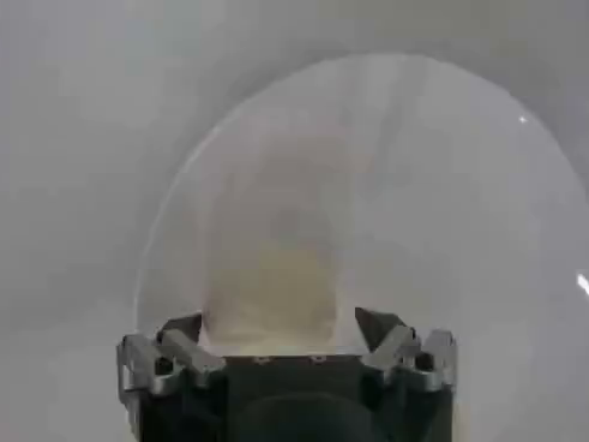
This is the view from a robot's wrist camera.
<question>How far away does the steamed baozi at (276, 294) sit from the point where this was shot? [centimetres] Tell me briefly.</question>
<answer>Measured from the camera, the steamed baozi at (276, 294) is 24.1 centimetres away.</answer>
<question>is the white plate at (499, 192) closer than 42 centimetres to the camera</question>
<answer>Yes</answer>
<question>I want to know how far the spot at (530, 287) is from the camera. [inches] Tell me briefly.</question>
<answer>From where the picture was taken, the spot at (530, 287) is about 11.2 inches away.</answer>
